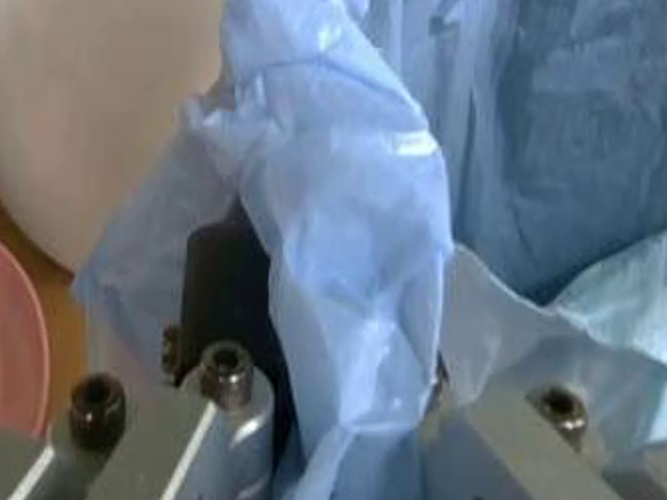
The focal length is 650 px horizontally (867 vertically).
Input: What's the length of the vector from pixel (x=640, y=76) to pixel (x=28, y=473)?
Options: 31.5 cm | 54.9 cm | 95.7 cm | 18.1 cm
Output: 18.1 cm
Input: Which sits closer to the camera, pixel (x=50, y=261) or pixel (x=28, y=473), in this frame?
Options: pixel (x=28, y=473) | pixel (x=50, y=261)
Output: pixel (x=28, y=473)
Input: Figure out the depth difference between pixel (x=542, y=190) and the closer pixel (x=405, y=6)
Options: 6.8 cm | 12.7 cm
Output: 6.8 cm
Input: What's the range from the camera to pixel (x=562, y=68)?
Options: 19.1 cm | 8.9 cm
Output: 19.1 cm
Input: i need the depth for pixel (x=640, y=76)
Options: 31.7 cm | 19.5 cm
Output: 19.5 cm
Input: Estimate the camera's range to pixel (x=478, y=188).
Options: 12.0 cm | 37.1 cm | 21.1 cm
Output: 21.1 cm
